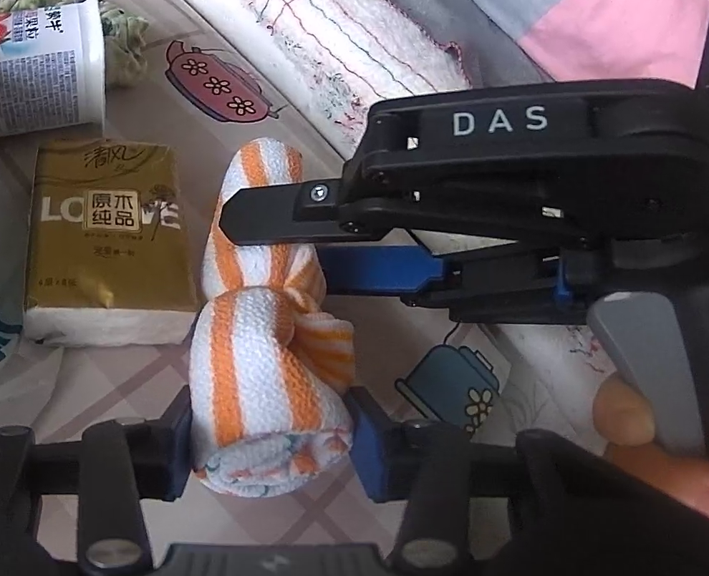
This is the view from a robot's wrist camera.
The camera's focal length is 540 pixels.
Q1. Which one is closer up, the point at x=187, y=257 or the point at x=535, y=544?
A1. Of the two, the point at x=187, y=257 and the point at x=535, y=544, the one nearest the camera is the point at x=535, y=544.

Q2. How far from the camera would you say the point at x=165, y=30 is (cm)?
A2. Looking through the camera, the point at x=165, y=30 is about 26.2 centimetres away.

Q3. Tell me the distance from the camera to the point at x=151, y=397. Measure in cm.
A3. The camera is separated from the point at x=151, y=397 by 15.7 centimetres.

Q4. I need to know if the point at x=406, y=69 is closer than 10 centimetres to the camera. (Y/N)
A4. N

Q5. Need to know the nearer one: the point at x=223, y=97 or the point at x=286, y=272.
A5. The nearer to the camera, of the point at x=223, y=97 and the point at x=286, y=272, is the point at x=286, y=272.

Q6. So how far is the point at x=406, y=69 from the point at x=165, y=30 (cm)?
A6. The real-world distance between the point at x=406, y=69 and the point at x=165, y=30 is approximately 13.7 centimetres.

Q7. Give the 3D distance separating the point at x=151, y=397 and the point at x=223, y=97. Measure in cm.
A7. A string stretched from the point at x=151, y=397 to the point at x=223, y=97 would measure 16.0 centimetres.

